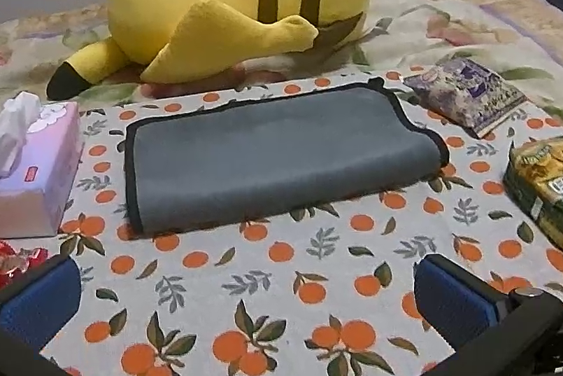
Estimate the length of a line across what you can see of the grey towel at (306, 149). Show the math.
Real size ≈ 31.2 cm
Opposite edges: (125, 182), (427, 128)
Apparent size = √((427 − 125)² + (182 − 128)²) = 307 px
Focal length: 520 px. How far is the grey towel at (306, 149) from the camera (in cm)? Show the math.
Distance = focal length × real size ÷ apparent size = 520 × 31.2 ÷ 307 = 52.8 cm
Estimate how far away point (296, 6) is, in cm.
70.4
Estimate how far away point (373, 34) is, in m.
0.81
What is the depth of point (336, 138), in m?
0.53
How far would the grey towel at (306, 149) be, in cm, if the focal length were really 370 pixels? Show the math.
Distance = focal length × real size ÷ apparent size = 370 × 31.2 ÷ 307 = 37.6 cm
